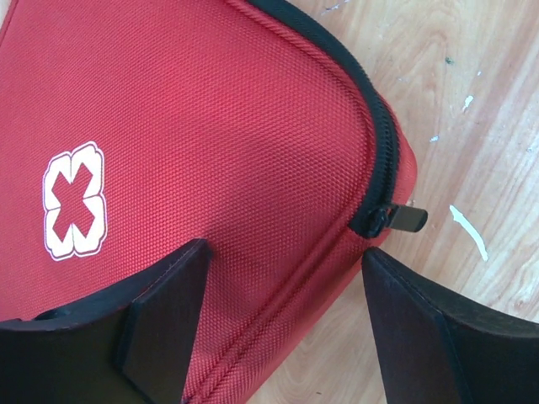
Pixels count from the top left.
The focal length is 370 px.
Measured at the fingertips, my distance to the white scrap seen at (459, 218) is 0.109m.
